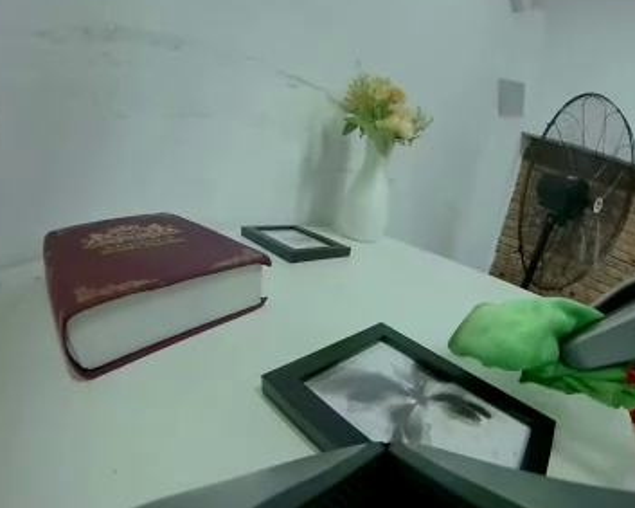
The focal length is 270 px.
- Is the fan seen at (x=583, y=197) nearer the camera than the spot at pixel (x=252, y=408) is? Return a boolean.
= false
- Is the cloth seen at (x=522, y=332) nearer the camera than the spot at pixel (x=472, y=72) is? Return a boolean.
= true
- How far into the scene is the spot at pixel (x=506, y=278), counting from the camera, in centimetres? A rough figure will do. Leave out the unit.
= 155
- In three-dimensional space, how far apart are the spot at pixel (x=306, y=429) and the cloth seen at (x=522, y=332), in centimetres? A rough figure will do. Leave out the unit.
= 14
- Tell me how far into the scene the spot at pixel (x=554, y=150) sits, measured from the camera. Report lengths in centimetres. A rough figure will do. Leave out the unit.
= 127
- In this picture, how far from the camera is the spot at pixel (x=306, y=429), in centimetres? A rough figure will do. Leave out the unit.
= 12
